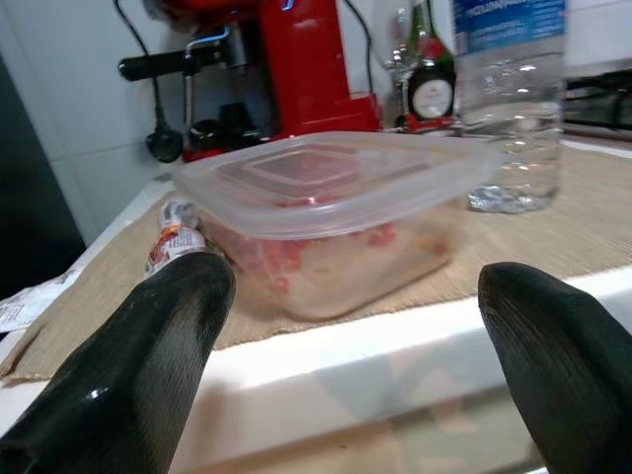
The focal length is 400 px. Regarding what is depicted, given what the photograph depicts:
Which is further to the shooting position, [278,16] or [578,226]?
[278,16]

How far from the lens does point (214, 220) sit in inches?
6.72

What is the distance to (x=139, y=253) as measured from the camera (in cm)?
28.2

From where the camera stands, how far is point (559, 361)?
0.068 meters

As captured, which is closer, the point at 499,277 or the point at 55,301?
the point at 499,277

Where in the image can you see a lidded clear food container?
(330,212)

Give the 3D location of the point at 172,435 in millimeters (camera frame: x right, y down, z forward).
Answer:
(-26, 36, 72)

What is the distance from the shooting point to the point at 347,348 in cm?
16.3

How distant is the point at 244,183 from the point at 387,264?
0.279ft

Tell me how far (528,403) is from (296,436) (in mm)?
110

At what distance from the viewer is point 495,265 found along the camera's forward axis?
9.7cm

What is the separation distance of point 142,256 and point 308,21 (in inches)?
12.64

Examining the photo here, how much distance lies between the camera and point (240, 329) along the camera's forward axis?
0.181 meters

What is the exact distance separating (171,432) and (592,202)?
277mm

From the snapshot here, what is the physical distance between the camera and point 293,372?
0.513ft

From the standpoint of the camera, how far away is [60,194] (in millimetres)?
563

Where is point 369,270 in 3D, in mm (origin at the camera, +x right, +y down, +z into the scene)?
(23, 16, 181)

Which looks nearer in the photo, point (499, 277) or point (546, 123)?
point (499, 277)
